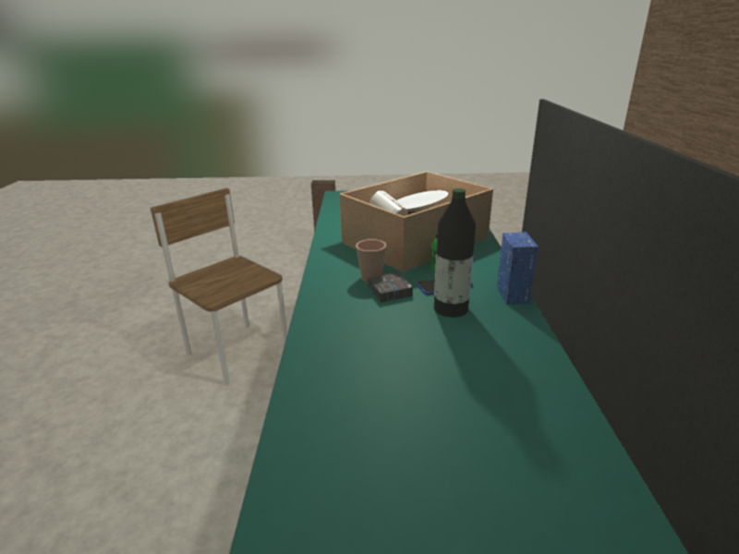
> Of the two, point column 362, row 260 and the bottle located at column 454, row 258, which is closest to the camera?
The bottle located at column 454, row 258.
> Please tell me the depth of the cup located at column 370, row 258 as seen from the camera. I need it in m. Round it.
About 1.3 m.
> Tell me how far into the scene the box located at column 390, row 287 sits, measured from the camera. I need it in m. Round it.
About 1.3 m.
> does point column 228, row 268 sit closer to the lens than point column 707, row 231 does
No.
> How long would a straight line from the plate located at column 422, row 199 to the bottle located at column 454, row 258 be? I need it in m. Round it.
About 0.6 m.
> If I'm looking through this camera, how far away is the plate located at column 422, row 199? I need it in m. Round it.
About 1.7 m.
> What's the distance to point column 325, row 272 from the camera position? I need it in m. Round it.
About 1.4 m.
